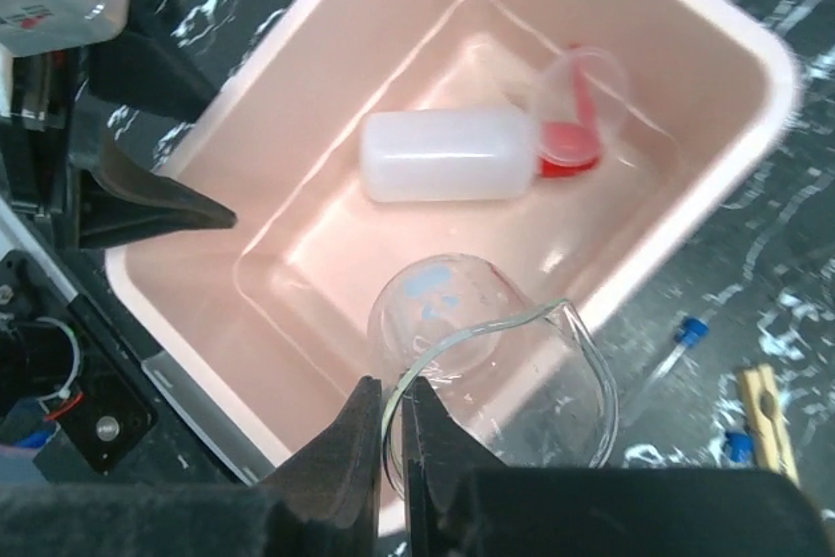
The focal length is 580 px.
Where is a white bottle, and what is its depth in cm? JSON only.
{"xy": [440, 156], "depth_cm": 36.1}
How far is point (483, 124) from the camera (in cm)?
35.8
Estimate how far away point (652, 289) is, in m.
0.381
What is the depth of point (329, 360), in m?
0.408
